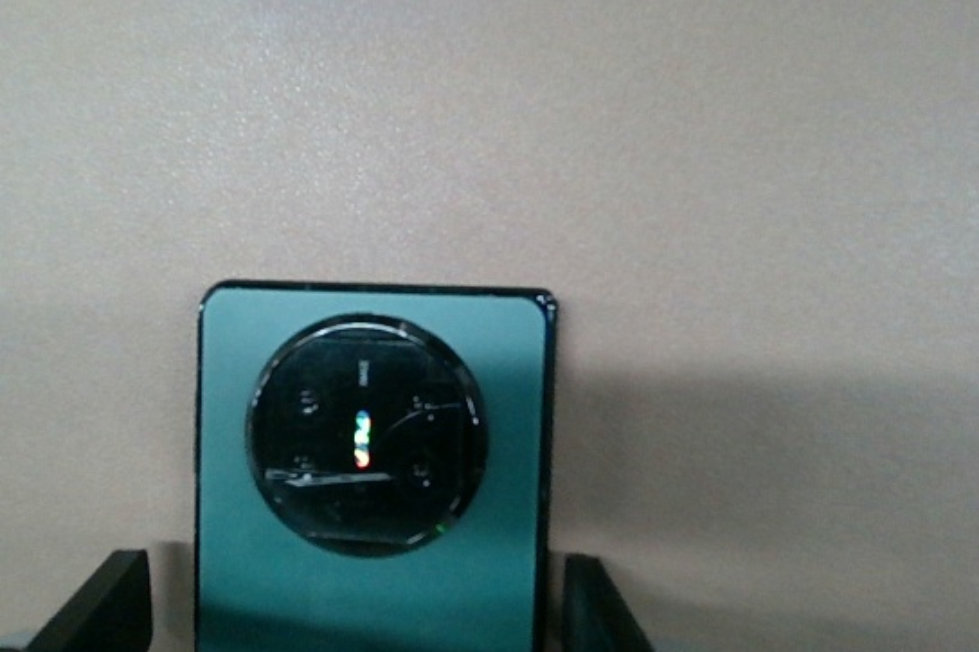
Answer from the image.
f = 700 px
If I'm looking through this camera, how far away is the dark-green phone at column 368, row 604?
The camera is 14.1 cm from the dark-green phone at column 368, row 604.
